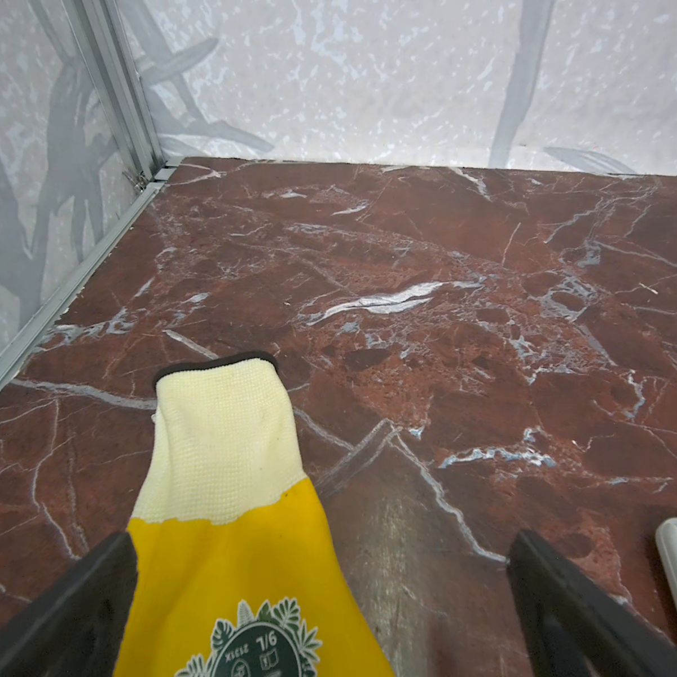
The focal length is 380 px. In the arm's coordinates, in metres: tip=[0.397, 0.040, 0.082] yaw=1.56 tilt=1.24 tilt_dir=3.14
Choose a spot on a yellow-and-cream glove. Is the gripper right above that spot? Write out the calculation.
Yellow-and-cream glove: pixel (221, 446)
Where the gripper would land: (322, 603)
Gap right in the picture ~ -0.044 m
Gap up in the picture ~ 0.055 m
Picture right, in the arm's axes = (cos(yaw), sin(yaw)) = (cos(1.56), sin(1.56)) = (0.011, 1.000)
Picture up, in the arm's axes = (-sin(yaw), cos(yaw)) = (-1.000, 0.011)
Move = gap right * picture right + gap up * picture up = -0.044 * (0.011, 1.000) + 0.055 * (-1.000, 0.011) = (-0.055, -0.043) m
Target = tip + move = (0.397, 0.040) + (-0.055, -0.043) = (0.342, -0.003) m
Distance to move = sqrt((-0.055)**2 + (-0.043)**2) = 0.070 m
Lined up (within 0.02 m)? 0.070 >= 0.02, so no
